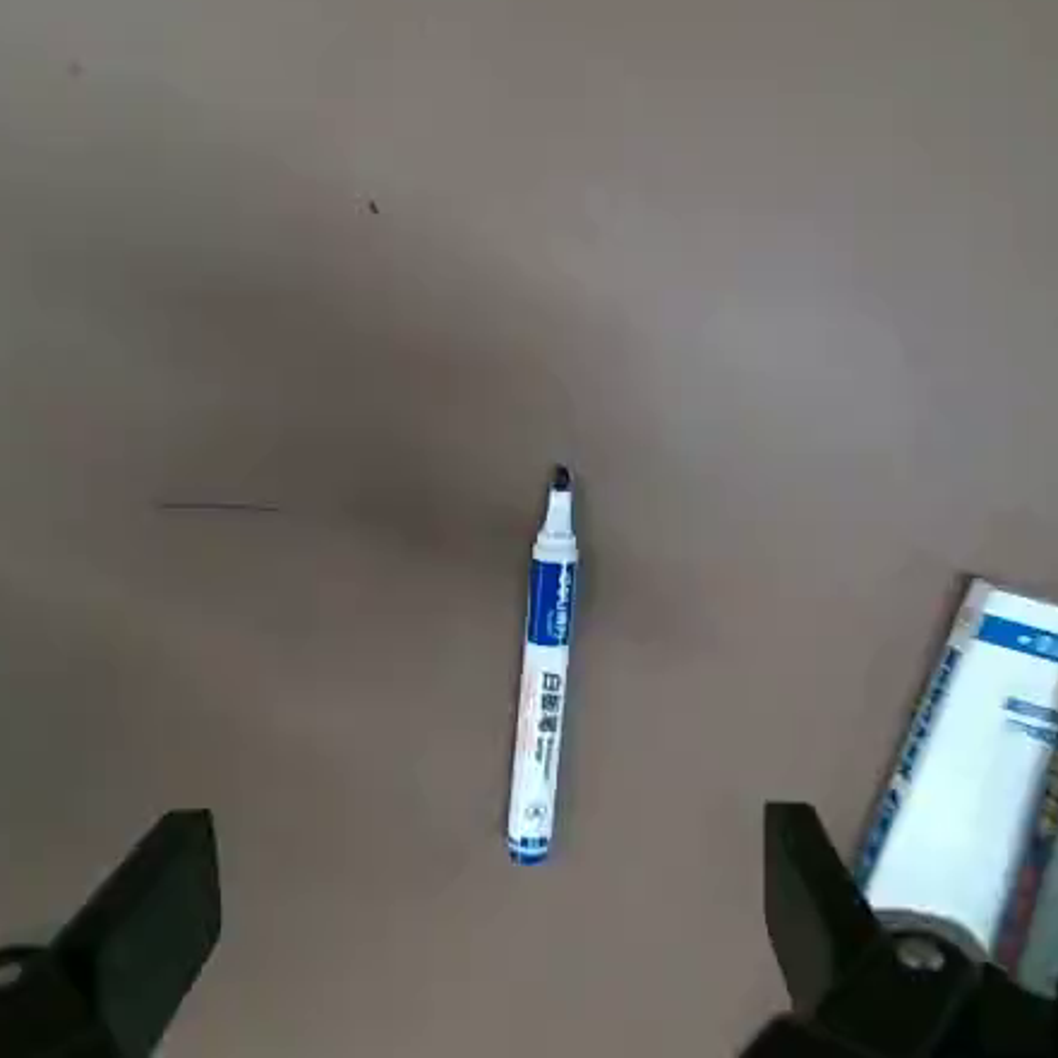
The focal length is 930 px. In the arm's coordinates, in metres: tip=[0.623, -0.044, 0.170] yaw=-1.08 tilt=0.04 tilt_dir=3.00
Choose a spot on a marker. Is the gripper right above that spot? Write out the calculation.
Marker: pixel (545, 675)
Going straight down, the gripper lands at: (536, 586)
Error right in the picture ~ 0.003 m
Error up in the picture ~ -0.031 m
Picture right, in the arm's axes = (cos(yaw), sin(yaw)) = (cos(-1.08), sin(-1.08)) = (0.471, -0.882)
Picture up, in the arm's axes = (-sin(yaw), cos(yaw)) = (0.882, 0.471)
Move = error right * picture right + error up * picture up = 0.003 * (0.471, -0.882) + (-0.031) * (0.882, 0.471) = (-0.026, -0.017) m
Goal = tip + move = (0.623, -0.044) + (-0.026, -0.017) = (0.597, -0.061) m
Length of the move = sqrt((-0.026)**2 + (-0.017)**2) = 0.031 m
Lined up (within 0.02 m)? 0.031 >= 0.02, so no
